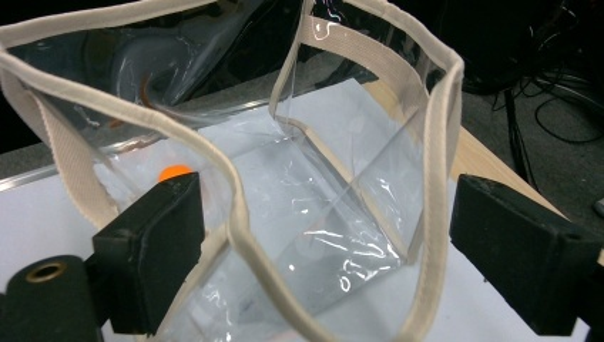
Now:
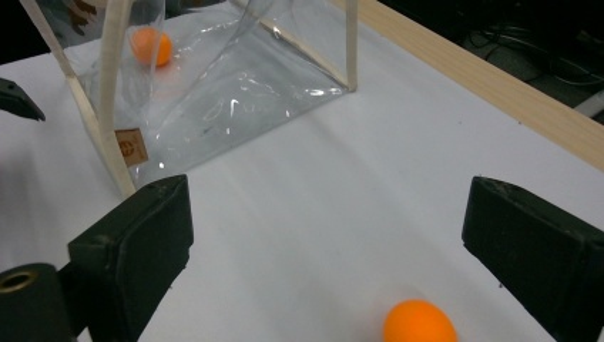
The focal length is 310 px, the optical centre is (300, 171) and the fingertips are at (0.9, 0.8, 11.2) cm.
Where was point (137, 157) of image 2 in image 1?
out of view
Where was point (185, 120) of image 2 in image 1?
[225, 287]
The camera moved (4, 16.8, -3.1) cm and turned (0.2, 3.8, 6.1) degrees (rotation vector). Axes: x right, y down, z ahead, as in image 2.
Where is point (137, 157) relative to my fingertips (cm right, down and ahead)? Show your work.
In image 1: out of view, so can't triangulate
Depth ≈ 24.7 cm
Right of the camera = (x - centre x) * depth / focal length = (137 - 300) * 24.7 / 310 = -13.0 cm
Down from the camera = (y - centre y) * depth / focal length = (157 - 171) * 24.7 / 310 = -1.1 cm
From the fingertips = (right, down, depth) - fingertips = (-13.0, -1.1, 24.7) - (0.9, 0.8, 11.2) = (-13.9, -1.9, 13.5) cm
Between the fingers? no
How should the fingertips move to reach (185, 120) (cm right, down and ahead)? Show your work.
In image 1: (225, 287)
Lens distortion: small
Without the rotation = (225, 287) rotated by (-0.2, -3.8, -6.1) degrees = (216, 299)
Parallax in y = 299 - 120 = 179 px
Pixels from centre = 299 - 171 = 128 px
Depth = (focal length * move down - pixels from centre * move ahead) / parallax = (310 * 16.8 - 128 * (-3.1)) / 179 = (5208 - (-396.8)) / 179 = 5604.8 / 179 = 31.3 cm
Right of the camera = (x - centre x) * depth / focal length = (185 - 300) * 31.3 / 310 = -11.6 cm
Down from the camera = (y - centre y) * depth / focal length = (120 - 171) * 31.3 / 310 = -5.1 cm
From the fingertips = (right, down, depth) - fingertips = (-11.6, -5.1, 31.3) - (0.9, 0.8, 11.2) = (-12.5, -5.9, 20.1) cm
Between the fingers? no
